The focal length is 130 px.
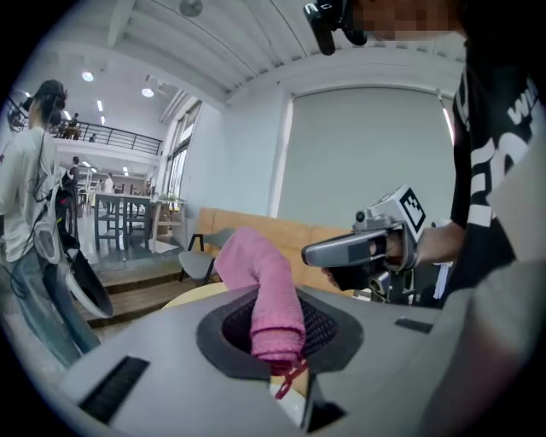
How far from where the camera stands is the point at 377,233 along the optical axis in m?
0.133

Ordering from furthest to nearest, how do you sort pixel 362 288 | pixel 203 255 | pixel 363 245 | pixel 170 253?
pixel 170 253 > pixel 203 255 > pixel 362 288 > pixel 363 245

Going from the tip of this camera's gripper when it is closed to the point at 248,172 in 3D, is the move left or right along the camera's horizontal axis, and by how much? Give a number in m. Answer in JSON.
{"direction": "left", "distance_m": 0.289}

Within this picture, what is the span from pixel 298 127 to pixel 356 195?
0.990m

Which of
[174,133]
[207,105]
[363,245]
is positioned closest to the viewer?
[363,245]

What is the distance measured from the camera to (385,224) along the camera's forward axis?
0.141 m

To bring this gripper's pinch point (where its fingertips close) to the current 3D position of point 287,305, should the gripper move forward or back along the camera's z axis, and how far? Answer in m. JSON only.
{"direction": "back", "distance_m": 0.043}

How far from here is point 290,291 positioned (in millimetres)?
79

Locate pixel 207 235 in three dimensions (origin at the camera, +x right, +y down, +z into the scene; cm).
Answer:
(-76.4, 20.7, 138.2)

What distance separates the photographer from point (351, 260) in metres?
0.129

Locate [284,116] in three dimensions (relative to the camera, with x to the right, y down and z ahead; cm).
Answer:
(12.2, -116.6, 124.2)

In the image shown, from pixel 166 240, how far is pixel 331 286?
274.8cm

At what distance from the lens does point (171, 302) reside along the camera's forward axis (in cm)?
32.8

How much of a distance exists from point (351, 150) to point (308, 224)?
827mm

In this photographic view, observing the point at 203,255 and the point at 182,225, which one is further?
the point at 182,225

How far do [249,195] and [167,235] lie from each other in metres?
2.386

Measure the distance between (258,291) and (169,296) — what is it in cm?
164.1

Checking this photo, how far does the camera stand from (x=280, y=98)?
3.871ft

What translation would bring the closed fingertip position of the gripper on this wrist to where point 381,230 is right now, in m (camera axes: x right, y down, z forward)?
(0.133, -0.038, 0.029)

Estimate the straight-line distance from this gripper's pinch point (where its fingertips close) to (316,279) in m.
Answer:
0.975

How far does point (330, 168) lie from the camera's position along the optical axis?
111.6 cm

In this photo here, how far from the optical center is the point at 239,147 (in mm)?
1483

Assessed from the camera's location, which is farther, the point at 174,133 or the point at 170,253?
the point at 174,133

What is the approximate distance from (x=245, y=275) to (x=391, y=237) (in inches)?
7.31

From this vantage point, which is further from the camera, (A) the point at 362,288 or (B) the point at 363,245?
(A) the point at 362,288

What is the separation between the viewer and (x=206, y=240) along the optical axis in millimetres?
1384

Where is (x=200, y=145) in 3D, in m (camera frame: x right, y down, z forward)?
(-1.394, -1.393, 2.073)
